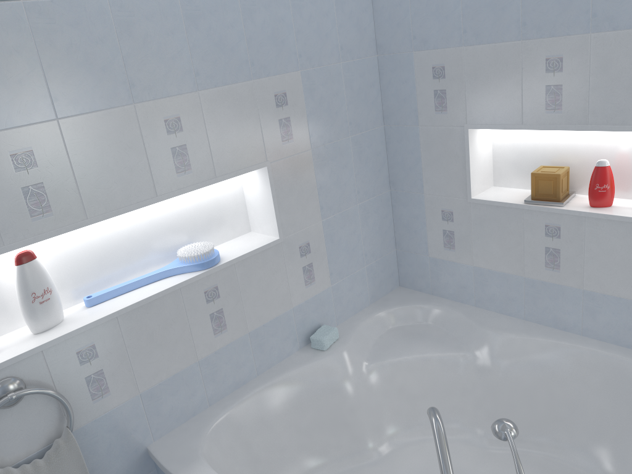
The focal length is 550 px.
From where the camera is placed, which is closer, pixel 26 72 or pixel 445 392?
pixel 26 72

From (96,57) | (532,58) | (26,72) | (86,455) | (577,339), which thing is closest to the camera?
(26,72)

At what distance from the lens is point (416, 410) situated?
2518 millimetres

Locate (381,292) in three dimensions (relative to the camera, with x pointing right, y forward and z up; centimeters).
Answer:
(35, 291, -30)

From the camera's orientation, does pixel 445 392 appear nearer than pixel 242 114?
No

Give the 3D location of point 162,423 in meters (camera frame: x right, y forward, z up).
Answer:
(-0.58, 2.08, -0.71)

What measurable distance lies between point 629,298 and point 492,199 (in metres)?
0.67

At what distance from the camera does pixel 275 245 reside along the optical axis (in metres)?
2.34

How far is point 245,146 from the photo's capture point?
2154 millimetres

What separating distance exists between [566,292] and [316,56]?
4.79 feet

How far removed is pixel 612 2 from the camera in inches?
72.3

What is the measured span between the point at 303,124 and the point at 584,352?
151 cm

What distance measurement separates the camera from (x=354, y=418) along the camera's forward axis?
243 centimetres

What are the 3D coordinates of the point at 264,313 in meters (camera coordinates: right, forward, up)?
(-0.22, 2.36, -0.33)

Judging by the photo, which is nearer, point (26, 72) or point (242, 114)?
point (26, 72)

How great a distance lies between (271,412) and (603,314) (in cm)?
143

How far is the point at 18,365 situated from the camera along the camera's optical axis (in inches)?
66.5

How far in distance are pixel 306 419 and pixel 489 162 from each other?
4.71 feet

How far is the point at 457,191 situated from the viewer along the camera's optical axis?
8.31 ft

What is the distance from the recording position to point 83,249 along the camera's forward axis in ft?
6.45

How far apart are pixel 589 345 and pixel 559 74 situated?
1.10 m

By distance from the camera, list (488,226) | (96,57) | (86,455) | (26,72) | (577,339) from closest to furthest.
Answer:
1. (26,72)
2. (96,57)
3. (86,455)
4. (577,339)
5. (488,226)

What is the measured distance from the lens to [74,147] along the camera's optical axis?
1705 mm
